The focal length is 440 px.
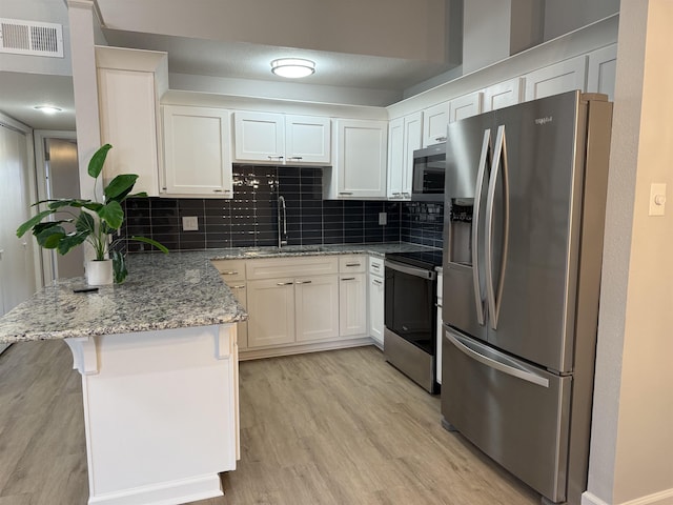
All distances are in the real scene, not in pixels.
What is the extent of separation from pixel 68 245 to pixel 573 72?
8.72ft

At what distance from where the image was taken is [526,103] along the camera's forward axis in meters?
1.90

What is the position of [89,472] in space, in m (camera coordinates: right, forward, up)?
(-1.03, 1.85, -0.92)

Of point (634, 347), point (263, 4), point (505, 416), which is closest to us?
point (634, 347)

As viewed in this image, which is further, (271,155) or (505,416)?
(271,155)

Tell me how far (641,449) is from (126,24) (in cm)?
359

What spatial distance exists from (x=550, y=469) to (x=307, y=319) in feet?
7.54

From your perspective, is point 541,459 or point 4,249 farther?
point 4,249

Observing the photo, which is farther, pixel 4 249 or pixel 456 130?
pixel 4 249

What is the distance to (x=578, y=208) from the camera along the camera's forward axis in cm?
175

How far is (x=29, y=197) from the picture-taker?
4.79 metres

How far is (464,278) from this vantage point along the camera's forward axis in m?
2.32

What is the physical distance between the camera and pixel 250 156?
3729 mm

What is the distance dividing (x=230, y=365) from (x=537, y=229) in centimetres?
146

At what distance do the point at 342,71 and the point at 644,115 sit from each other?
8.39ft

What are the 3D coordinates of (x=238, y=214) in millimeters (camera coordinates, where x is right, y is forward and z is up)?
(-903, 4062, 353)

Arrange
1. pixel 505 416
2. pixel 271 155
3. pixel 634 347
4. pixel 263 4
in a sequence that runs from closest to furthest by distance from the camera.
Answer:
pixel 634 347, pixel 505 416, pixel 263 4, pixel 271 155

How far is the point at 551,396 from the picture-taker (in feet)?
6.09

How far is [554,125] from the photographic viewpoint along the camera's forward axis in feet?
5.86

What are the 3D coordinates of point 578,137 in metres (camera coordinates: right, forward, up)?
(0.95, 1.72, 0.45)

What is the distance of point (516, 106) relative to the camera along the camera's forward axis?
6.37 feet

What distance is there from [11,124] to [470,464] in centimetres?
496

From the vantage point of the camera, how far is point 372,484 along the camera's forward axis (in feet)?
6.98
